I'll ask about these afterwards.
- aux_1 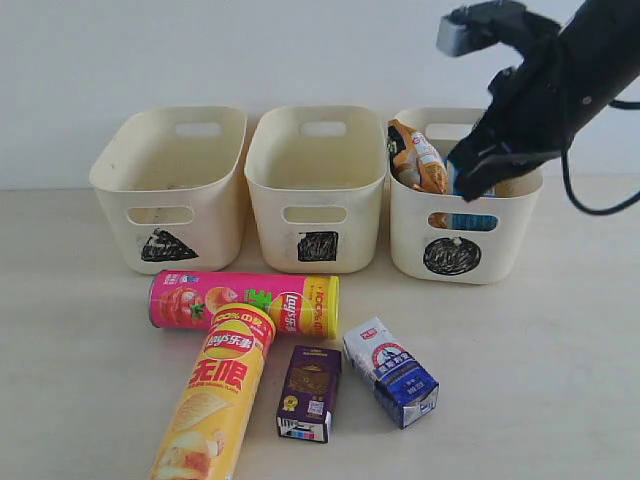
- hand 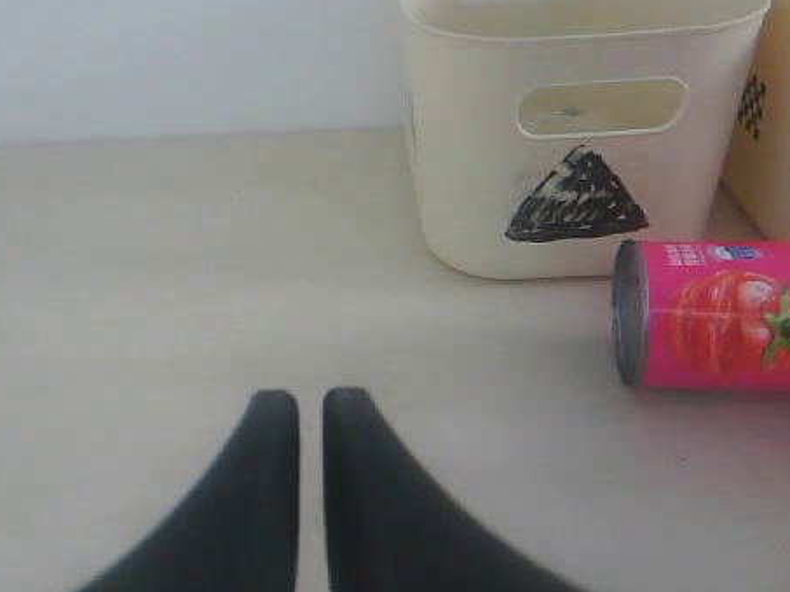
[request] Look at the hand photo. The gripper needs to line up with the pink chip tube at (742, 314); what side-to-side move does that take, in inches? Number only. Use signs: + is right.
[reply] +7.0
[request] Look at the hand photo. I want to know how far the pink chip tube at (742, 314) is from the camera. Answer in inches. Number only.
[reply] 14.2
